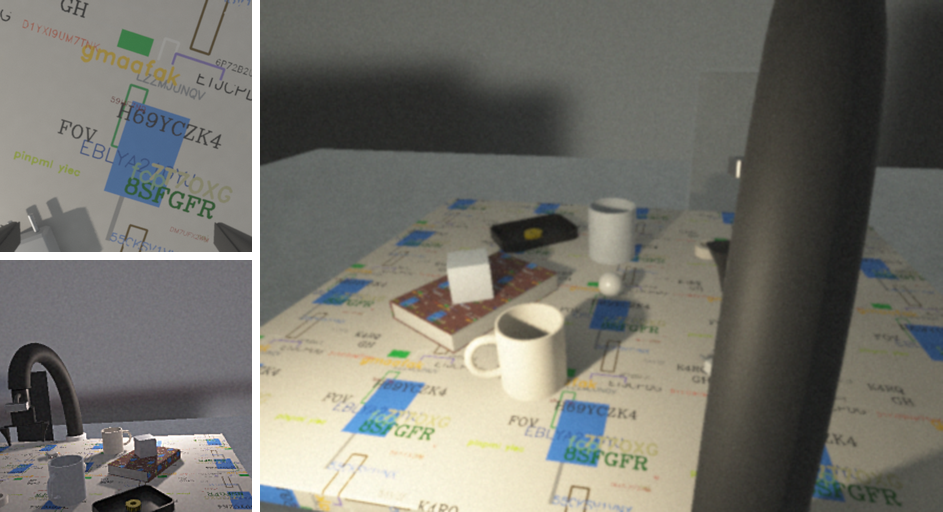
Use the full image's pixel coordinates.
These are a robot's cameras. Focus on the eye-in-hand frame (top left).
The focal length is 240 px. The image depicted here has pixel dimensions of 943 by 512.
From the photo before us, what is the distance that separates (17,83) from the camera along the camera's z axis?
19.8 cm

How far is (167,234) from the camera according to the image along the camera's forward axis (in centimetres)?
21.7

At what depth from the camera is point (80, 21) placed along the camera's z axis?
0.194 m

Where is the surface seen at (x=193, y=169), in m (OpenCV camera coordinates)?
(0.058, 0.037, 0.210)

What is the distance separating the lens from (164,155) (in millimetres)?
208

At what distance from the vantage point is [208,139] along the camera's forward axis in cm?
20.8

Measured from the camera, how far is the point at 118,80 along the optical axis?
20.0 cm

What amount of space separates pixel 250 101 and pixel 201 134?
0.159ft

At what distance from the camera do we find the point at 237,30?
19.8cm

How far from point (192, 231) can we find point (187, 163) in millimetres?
62

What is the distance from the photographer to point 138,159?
0.208m

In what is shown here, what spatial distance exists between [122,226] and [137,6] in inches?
7.30

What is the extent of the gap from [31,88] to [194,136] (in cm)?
14.2

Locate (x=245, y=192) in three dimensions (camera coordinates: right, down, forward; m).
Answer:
(0.103, 0.058, 0.214)
